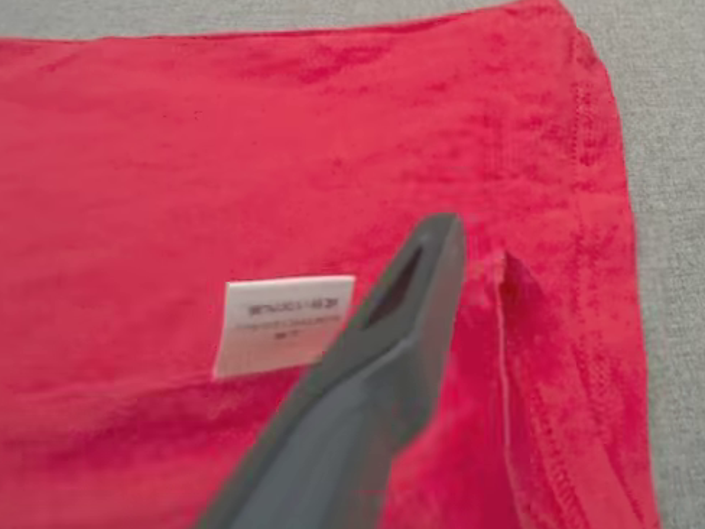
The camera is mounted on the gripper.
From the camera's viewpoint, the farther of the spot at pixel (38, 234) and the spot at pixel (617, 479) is the spot at pixel (38, 234).
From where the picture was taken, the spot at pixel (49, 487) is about eighteen centimetres away.
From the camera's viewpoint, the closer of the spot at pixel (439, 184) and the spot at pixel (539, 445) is the spot at pixel (539, 445).
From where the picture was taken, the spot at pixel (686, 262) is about twenty centimetres away.
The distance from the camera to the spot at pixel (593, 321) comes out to nineteen centimetres.
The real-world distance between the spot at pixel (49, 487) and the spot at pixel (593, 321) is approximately thirteen centimetres.
